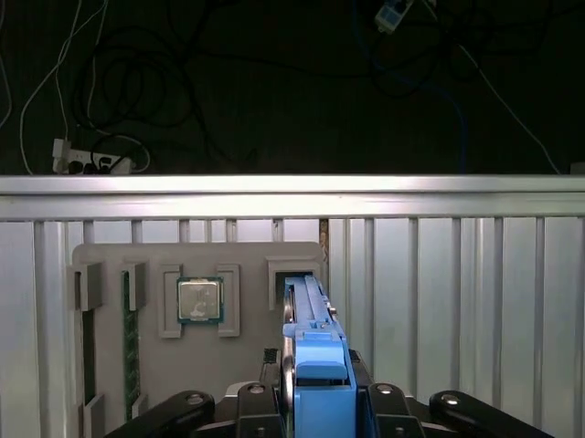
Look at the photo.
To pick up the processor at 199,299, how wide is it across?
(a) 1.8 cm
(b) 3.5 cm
b

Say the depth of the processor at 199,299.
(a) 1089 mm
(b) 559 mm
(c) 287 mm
c

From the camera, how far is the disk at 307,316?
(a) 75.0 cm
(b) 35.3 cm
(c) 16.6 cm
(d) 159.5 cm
c

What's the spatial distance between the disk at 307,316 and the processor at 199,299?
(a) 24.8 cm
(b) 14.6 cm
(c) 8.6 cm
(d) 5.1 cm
b

